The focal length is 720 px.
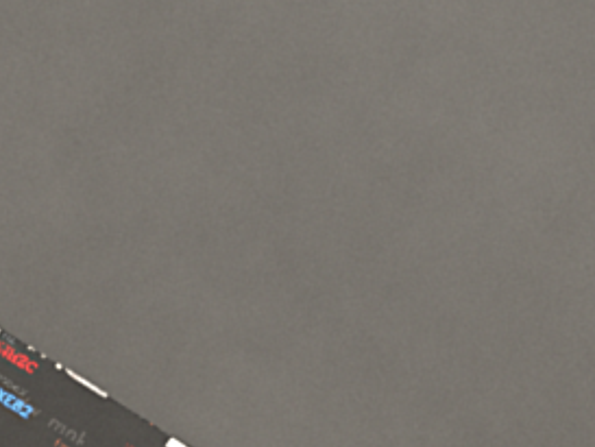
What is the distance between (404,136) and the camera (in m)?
0.139

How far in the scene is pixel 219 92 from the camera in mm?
135

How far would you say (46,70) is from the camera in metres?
0.131

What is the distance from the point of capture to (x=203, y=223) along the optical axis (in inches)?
5.55

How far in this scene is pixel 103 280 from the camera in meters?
0.143

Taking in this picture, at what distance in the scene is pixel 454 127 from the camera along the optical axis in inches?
5.50

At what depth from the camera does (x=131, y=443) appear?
151 millimetres
